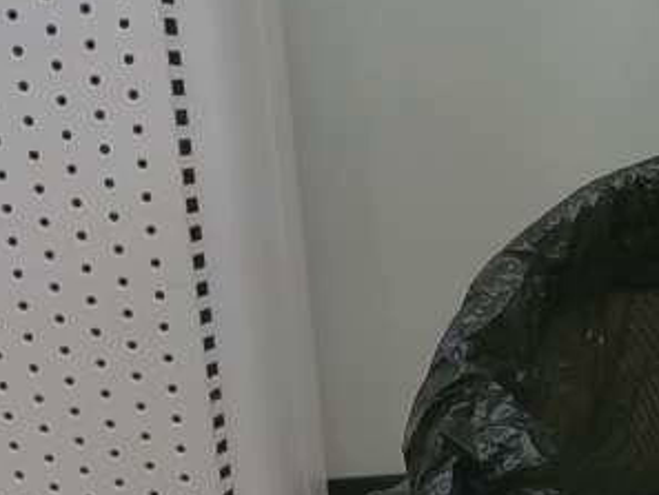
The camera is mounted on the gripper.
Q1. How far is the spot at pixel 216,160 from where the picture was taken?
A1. Around 43cm.

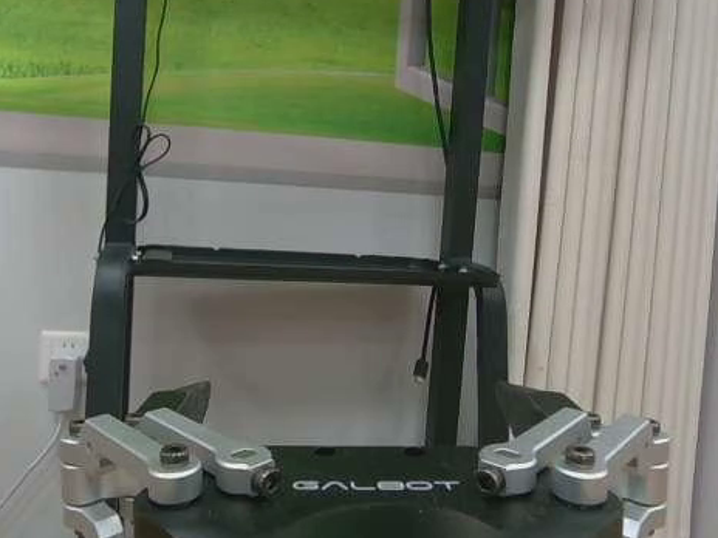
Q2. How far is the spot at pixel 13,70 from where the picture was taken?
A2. Around 87cm.

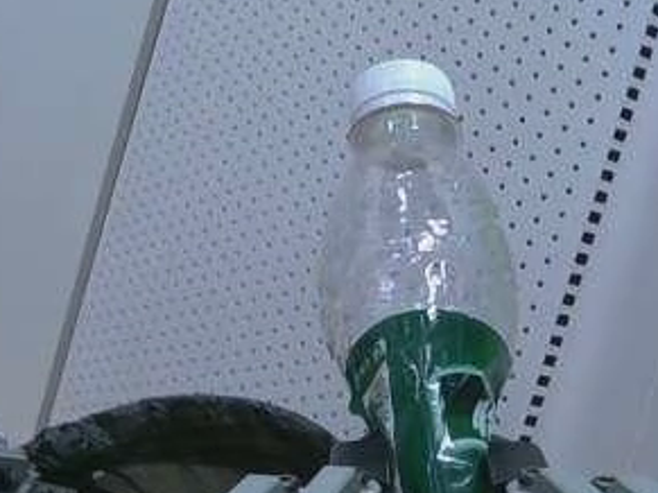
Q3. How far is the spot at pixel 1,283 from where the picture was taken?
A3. Around 109cm.

